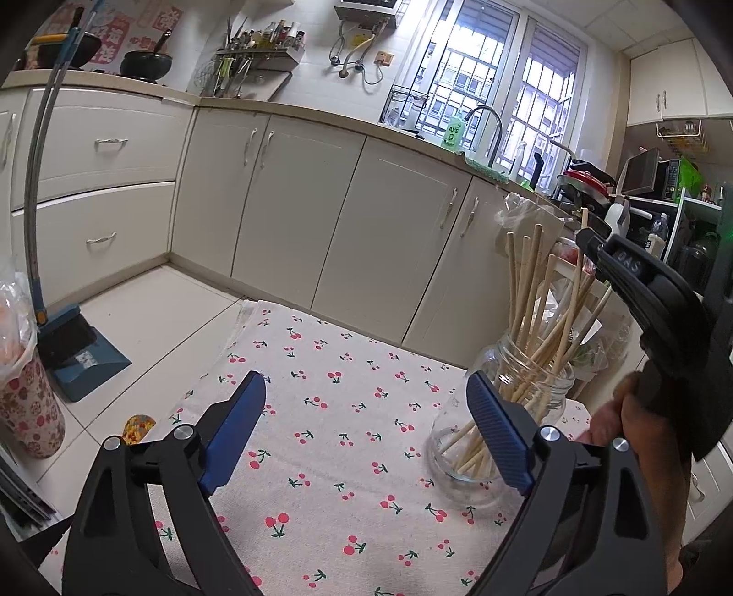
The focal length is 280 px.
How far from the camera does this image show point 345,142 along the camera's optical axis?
843 millimetres

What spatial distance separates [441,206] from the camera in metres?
0.876

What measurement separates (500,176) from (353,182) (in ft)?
1.625

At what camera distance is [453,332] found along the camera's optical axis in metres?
1.027

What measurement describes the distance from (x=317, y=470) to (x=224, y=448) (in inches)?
4.62

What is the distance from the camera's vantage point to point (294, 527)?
0.119 m

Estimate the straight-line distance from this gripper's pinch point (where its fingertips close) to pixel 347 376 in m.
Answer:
0.143

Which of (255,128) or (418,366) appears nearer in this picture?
(418,366)

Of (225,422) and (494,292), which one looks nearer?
(225,422)

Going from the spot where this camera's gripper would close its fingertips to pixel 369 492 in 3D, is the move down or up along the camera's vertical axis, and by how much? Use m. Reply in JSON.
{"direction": "down", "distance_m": 0.097}

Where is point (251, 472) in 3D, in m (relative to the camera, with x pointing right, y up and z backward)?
(-0.071, -0.109, -0.142)

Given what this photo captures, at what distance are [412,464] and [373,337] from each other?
908 mm

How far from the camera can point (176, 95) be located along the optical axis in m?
0.677

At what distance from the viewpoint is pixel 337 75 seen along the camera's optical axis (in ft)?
3.866

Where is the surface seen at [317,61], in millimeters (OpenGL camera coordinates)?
(-261, 1317, -1146)

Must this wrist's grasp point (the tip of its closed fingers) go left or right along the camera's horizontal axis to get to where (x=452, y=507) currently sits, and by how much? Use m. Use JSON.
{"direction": "right", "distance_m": 0.066}

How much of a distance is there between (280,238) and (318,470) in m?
0.944

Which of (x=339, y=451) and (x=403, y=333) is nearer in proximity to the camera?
(x=339, y=451)

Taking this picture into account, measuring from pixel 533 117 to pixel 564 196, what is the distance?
1.876 ft

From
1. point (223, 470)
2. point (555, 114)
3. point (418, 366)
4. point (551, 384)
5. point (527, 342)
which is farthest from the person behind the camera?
point (555, 114)

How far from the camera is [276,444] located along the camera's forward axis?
17.0cm

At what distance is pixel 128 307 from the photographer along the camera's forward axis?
77.3cm

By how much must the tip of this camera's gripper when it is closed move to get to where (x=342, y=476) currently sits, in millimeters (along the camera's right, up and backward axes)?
(-15, -87, -35)

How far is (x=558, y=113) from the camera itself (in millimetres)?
1170

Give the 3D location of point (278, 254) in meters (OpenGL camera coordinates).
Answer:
(-0.324, 0.164, -1.027)

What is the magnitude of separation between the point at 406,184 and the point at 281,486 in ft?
2.937

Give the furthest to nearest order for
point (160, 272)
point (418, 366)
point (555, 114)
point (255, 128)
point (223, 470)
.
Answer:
point (555, 114), point (160, 272), point (255, 128), point (418, 366), point (223, 470)
